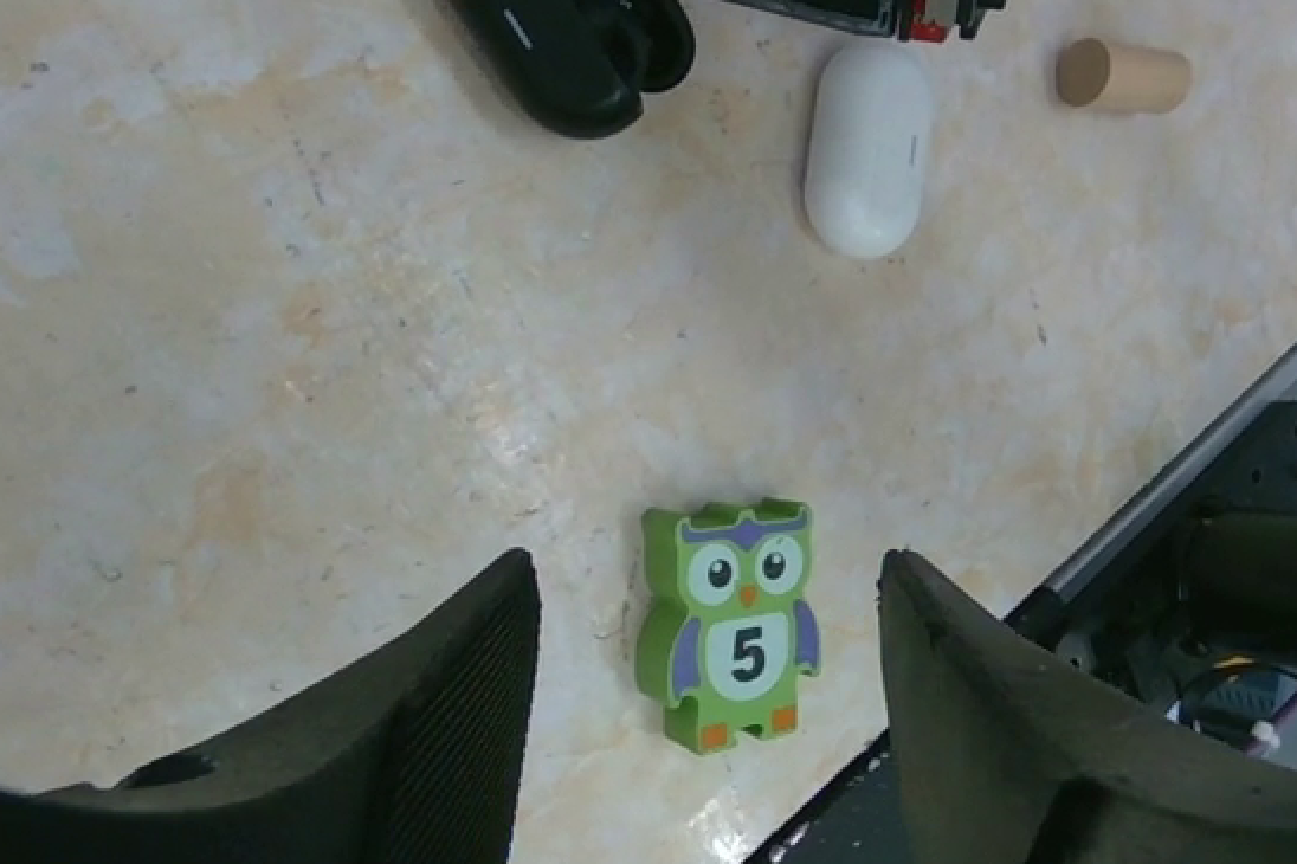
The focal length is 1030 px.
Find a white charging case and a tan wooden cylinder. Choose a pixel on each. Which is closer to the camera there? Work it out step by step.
White charging case: at (869, 143), depth ≈ 30.8 cm
Tan wooden cylinder: at (1120, 76), depth ≈ 36.9 cm
Depths: 30.8 < 36.9
Closer to the camera: white charging case
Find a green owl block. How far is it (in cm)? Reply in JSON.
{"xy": [727, 623], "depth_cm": 29.4}
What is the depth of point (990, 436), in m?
0.38
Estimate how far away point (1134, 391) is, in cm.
42.0
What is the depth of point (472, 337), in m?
0.27
